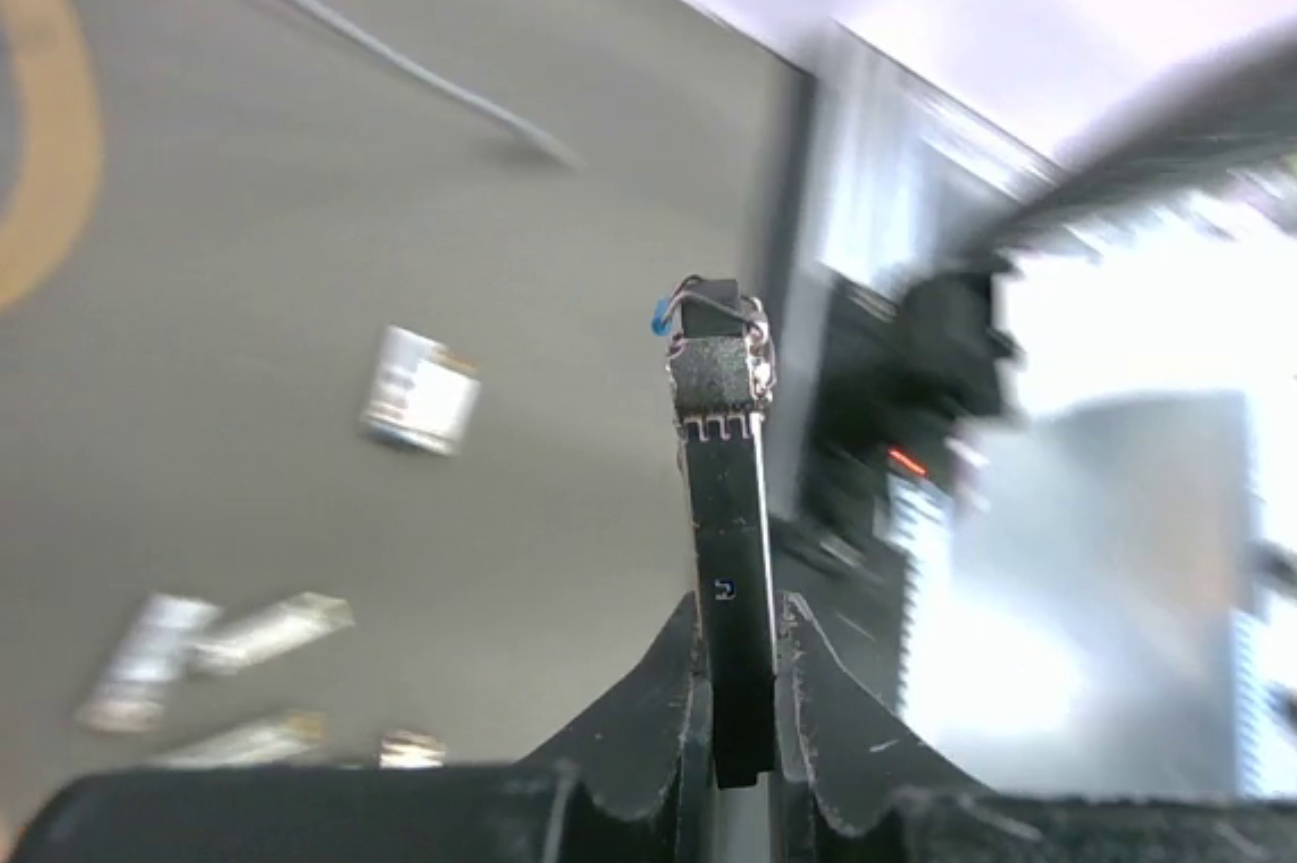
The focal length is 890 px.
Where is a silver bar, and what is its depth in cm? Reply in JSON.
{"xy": [128, 702], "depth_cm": 34.5}
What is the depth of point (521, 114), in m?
0.506
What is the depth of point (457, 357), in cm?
45.2
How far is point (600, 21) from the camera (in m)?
0.552
